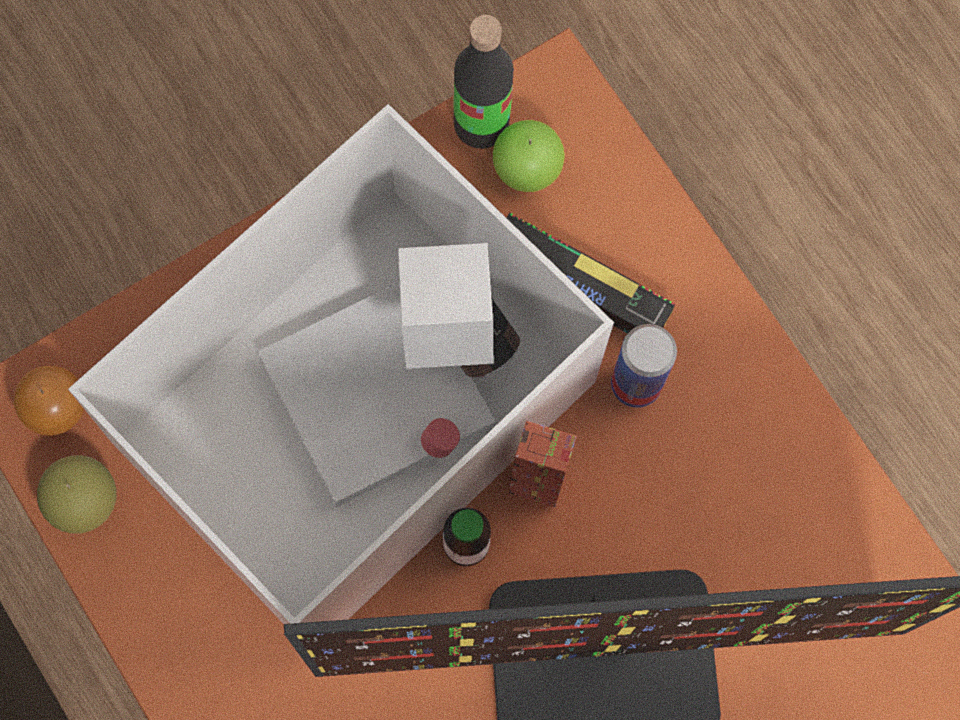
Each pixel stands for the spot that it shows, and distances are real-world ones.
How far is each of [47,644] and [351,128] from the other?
2.748 ft

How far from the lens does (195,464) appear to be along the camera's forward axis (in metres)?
1.87

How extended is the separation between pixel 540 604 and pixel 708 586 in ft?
0.56

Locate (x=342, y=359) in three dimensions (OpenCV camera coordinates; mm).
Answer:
(-140, -1, 1877)

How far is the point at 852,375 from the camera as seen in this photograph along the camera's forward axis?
2.57m

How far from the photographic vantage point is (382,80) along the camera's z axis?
2676 millimetres

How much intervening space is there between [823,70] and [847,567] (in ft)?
3.46

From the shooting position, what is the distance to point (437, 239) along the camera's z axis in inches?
76.39

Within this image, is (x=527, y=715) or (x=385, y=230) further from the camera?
(x=385, y=230)

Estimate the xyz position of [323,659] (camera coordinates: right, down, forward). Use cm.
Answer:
(-13.5, 25.8, 158.6)

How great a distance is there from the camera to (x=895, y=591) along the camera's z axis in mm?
1422

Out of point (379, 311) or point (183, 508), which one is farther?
point (379, 311)

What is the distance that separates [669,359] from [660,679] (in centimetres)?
31.9

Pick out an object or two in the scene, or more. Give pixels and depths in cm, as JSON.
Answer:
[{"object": "bottle", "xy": [482, 86], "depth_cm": 182.5}, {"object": "box", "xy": [446, 305], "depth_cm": 167.9}]

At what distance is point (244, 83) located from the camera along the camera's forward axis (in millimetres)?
2671

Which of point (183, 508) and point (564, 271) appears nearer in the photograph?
point (183, 508)

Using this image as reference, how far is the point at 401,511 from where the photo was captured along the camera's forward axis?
1.86 metres

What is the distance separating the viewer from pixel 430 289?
1.69 metres
